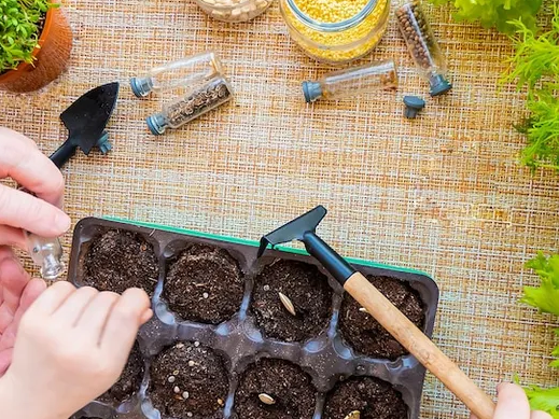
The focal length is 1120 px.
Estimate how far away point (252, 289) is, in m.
0.650
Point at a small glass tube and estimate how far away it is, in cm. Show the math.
Location: (353, 82)
Edges: (304, 93), (396, 73)
Apparent size = sqrt((396 - 304)^2 + (93 - 73)^2) = 94 px
Physical size ≈ 5.8 cm
Distance = focal length * physical size / apparent size = 1120 * 5.8 / 94 = 69.1 cm
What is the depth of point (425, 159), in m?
0.680
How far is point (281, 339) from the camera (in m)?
0.648
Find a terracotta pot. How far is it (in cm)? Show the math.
Location: (42, 56)
Edges: (9, 91), (69, 25)
Apparent size = sqrt((69 - 9)^2 + (91 - 25)^2) = 89 px
Physical size ≈ 5.4 cm
Distance = focal length * physical size / apparent size = 1120 * 5.4 / 89 = 68.0 cm
